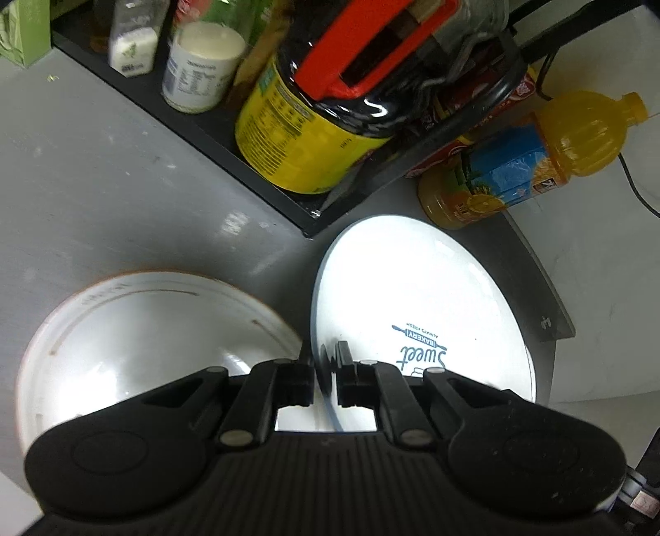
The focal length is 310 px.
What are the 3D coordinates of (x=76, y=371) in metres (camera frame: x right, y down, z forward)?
(-0.144, 0.054, 0.125)

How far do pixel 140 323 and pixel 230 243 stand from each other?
86 mm

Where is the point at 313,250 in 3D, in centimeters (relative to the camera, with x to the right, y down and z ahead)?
(-1.2, -2.1, 24.5)

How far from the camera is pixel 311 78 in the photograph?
0.13 meters

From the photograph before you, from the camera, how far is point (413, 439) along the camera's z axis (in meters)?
0.06

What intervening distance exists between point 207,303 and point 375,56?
0.17m

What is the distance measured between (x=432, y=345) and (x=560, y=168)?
0.657 ft

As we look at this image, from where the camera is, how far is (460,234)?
36.4 cm

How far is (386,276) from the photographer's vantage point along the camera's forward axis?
0.645 feet

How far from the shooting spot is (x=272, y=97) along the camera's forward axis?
0.15 meters

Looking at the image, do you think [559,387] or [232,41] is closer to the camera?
[232,41]

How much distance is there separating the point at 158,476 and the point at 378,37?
181 millimetres

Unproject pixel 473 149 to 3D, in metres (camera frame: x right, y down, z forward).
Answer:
(0.146, -0.130, 0.266)

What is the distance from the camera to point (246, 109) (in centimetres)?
18.0

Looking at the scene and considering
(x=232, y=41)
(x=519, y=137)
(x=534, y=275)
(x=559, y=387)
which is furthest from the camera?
(x=559, y=387)

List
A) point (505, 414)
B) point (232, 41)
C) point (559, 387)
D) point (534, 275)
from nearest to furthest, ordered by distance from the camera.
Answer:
point (505, 414), point (232, 41), point (534, 275), point (559, 387)

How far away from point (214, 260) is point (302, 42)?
0.494ft

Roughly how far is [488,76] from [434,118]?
0.07 meters

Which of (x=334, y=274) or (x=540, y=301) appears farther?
(x=540, y=301)

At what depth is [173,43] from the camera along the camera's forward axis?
14.8cm

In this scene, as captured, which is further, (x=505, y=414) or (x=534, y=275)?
(x=534, y=275)

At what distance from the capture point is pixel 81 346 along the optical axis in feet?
0.42

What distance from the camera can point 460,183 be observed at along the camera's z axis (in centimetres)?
28.2
